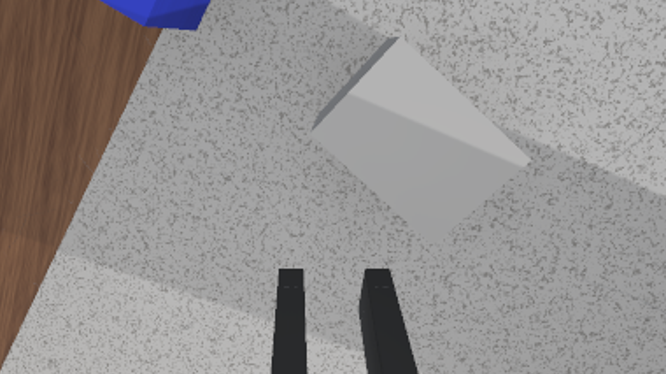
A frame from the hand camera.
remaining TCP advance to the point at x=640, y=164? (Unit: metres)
I'd say 0.042 metres.
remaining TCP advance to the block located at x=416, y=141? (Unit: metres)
I'd say 0.023 metres.
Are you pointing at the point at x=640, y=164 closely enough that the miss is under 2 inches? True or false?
False
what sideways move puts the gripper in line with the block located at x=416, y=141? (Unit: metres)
Maybe 0.021 metres to the right.
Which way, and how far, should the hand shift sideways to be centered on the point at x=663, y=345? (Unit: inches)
For the point at x=663, y=345: 4.7 inches to the right.
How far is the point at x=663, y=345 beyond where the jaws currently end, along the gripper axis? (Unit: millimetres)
Something like 13 millimetres.
